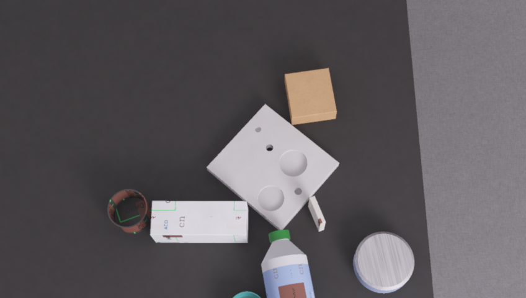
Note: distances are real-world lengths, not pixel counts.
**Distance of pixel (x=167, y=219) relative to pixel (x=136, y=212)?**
about 78 mm

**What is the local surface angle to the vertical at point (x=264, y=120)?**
about 90°

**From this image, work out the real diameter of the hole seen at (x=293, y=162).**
about 43 mm

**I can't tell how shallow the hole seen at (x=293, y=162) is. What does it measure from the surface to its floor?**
about 7 mm

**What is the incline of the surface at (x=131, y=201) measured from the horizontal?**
about 1°

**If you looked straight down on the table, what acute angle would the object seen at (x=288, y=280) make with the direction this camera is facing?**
about 6°

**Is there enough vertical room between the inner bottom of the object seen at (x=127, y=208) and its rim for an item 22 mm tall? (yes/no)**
yes

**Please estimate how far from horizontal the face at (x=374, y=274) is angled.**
about 0°

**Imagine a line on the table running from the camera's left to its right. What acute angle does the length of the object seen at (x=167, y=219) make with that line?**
about 1°

